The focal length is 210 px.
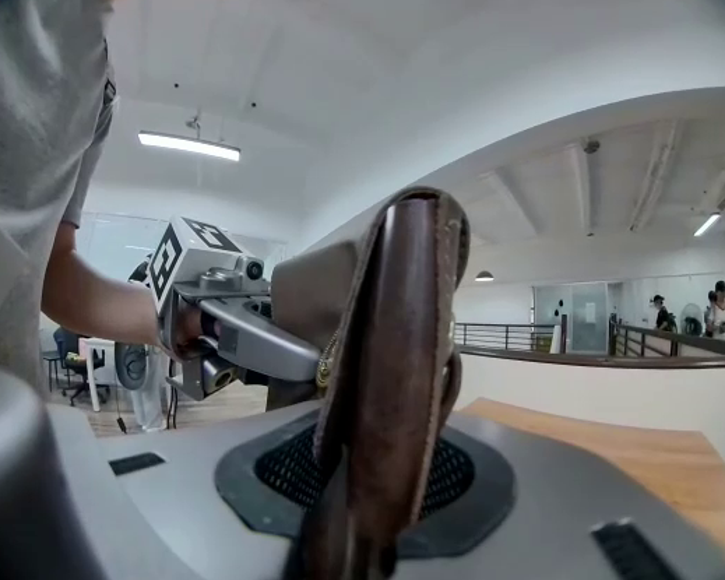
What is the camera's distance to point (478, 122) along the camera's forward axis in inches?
41.33

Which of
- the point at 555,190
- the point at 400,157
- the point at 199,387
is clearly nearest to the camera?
the point at 199,387

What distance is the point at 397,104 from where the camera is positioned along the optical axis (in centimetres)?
174.4

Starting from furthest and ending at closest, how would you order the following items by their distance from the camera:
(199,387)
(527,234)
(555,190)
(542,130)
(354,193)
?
1. (527,234)
2. (555,190)
3. (354,193)
4. (542,130)
5. (199,387)

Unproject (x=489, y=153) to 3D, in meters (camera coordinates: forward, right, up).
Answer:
(1.050, 0.773, 0.858)

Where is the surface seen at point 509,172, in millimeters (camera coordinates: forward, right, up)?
(3026, 2595, 2140)

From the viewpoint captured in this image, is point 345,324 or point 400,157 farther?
point 400,157

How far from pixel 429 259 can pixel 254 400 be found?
317.6 centimetres

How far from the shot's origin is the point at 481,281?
5944 mm

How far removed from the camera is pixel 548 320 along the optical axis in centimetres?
496.1

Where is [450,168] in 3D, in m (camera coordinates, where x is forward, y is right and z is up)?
(1.270, 0.593, 0.841)

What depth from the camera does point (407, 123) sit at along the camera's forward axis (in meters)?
1.632

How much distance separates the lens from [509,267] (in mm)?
5374

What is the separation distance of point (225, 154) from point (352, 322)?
2.821 m

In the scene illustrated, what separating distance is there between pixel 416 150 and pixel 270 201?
9.223 ft

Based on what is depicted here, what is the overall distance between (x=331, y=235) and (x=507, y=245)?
17.815 feet

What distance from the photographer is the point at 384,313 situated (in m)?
0.063

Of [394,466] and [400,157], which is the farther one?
[400,157]

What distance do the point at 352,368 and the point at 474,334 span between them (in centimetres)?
708.3

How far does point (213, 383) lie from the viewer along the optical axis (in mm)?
163

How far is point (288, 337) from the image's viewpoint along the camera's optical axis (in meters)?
0.131

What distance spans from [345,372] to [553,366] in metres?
1.025
